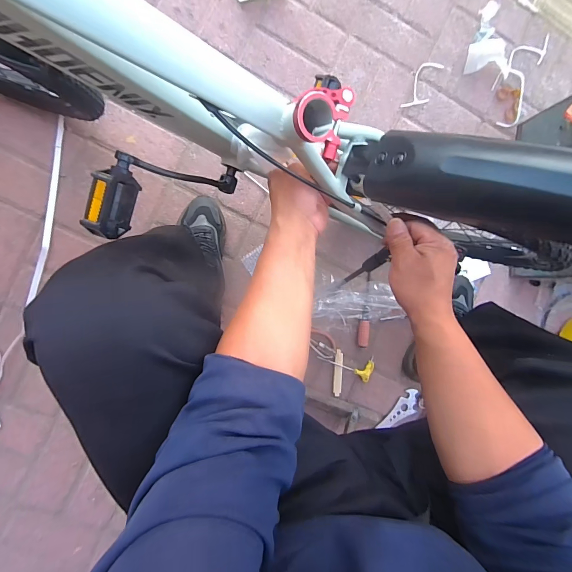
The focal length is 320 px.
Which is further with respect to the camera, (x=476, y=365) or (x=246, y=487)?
(x=476, y=365)

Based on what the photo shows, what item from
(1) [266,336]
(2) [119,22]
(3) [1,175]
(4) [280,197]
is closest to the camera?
(2) [119,22]

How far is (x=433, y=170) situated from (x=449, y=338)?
0.594 ft

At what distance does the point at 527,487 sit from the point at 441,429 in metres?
0.082

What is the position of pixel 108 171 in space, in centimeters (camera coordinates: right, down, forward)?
(-21.6, -13.9, 38.9)

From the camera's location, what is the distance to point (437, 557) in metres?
0.250

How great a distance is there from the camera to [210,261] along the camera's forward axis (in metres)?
0.623

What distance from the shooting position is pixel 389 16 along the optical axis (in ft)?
2.511

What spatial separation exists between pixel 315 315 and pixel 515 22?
0.888 metres

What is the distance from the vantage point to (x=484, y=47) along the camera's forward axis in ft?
2.504

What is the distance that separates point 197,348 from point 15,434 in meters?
0.745

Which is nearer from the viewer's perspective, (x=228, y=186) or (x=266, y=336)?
(x=266, y=336)

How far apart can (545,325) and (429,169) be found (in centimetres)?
83.6

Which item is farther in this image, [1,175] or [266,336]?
[1,175]

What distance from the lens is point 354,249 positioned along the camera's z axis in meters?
0.787

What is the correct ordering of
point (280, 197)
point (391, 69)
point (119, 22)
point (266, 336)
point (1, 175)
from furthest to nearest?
point (391, 69), point (1, 175), point (280, 197), point (266, 336), point (119, 22)

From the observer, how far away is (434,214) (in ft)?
1.068

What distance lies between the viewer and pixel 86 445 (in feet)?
0.940

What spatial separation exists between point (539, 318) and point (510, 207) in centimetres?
76.6

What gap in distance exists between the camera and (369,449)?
1.429 ft

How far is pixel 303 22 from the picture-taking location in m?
0.735

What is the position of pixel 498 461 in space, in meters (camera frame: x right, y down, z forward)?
(0.204, 0.169, 0.306)

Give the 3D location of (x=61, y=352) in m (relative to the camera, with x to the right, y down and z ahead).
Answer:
(-0.177, 0.052, 0.251)
